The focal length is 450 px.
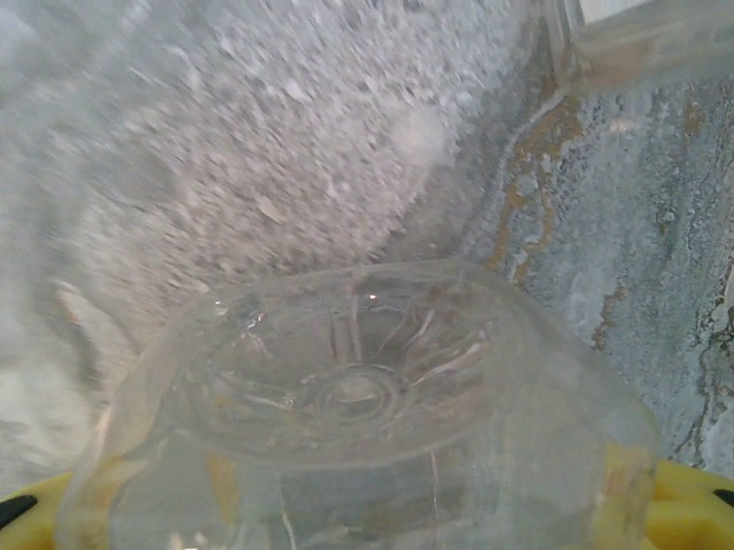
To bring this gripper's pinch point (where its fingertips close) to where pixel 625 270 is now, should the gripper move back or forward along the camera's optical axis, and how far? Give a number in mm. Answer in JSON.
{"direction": "forward", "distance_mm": 25}

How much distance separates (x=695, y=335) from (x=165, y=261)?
0.479ft

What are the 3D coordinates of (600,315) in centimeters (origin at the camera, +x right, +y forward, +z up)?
(6.2, 12.0, -1.1)

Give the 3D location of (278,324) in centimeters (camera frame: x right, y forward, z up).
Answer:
(-1.9, 9.3, -1.0)

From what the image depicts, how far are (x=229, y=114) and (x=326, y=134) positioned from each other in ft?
0.060

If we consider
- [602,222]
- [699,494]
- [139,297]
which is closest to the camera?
[699,494]

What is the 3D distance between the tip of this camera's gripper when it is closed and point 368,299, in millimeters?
30

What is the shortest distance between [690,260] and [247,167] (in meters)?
0.121

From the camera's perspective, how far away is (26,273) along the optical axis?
0.079m

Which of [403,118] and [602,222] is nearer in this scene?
[403,118]

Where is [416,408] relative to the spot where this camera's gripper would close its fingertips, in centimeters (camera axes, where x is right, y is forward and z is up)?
(1.0, 0.5, 0.6)

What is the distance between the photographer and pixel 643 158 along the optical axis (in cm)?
11.1

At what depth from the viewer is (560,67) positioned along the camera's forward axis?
9.8 cm

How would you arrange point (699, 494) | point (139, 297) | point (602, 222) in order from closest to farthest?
point (699, 494)
point (139, 297)
point (602, 222)

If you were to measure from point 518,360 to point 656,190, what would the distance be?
57 mm

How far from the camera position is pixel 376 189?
0.306 ft

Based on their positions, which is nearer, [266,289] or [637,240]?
[266,289]

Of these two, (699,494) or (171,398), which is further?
(171,398)

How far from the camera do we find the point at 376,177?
92mm

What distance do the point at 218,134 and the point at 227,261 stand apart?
24 mm

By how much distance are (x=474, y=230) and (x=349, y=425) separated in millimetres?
51

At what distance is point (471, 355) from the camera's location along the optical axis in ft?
0.342

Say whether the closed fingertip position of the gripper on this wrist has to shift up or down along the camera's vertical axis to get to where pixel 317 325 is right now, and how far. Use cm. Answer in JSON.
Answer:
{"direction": "up", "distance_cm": 2.5}

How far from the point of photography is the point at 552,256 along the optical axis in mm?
110

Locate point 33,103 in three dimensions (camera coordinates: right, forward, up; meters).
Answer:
(-0.055, 0.073, 0.028)

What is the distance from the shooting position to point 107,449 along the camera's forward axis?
8.5 centimetres

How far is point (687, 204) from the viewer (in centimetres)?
11.8
